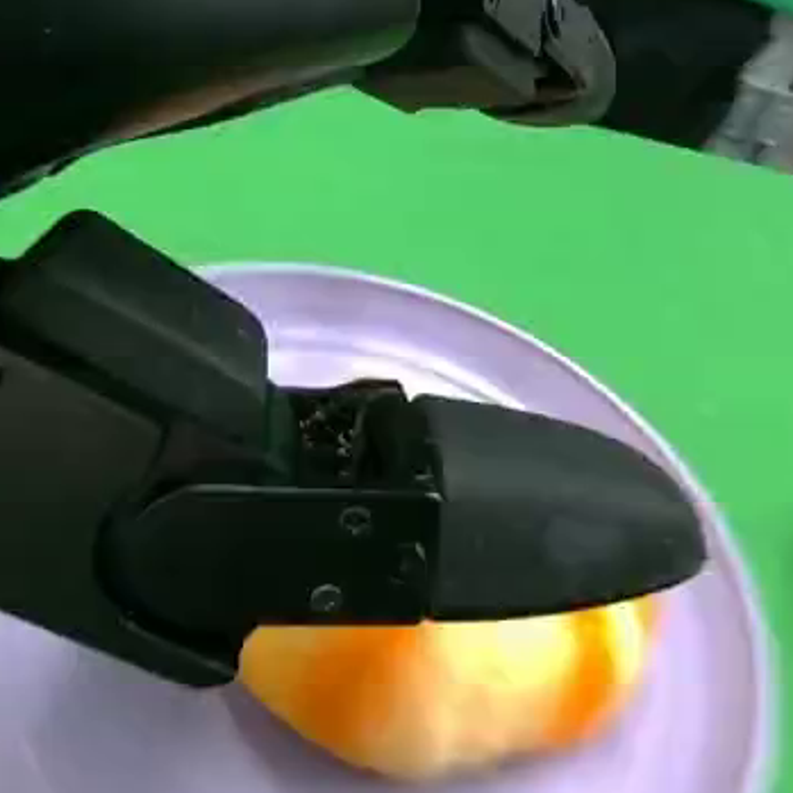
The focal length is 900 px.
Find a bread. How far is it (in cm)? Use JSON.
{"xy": [421, 703], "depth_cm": 16.4}
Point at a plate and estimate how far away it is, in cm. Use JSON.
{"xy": [19, 728], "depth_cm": 16.5}
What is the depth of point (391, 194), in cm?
39.3
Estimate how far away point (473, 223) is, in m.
0.39
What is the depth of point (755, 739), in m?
0.18
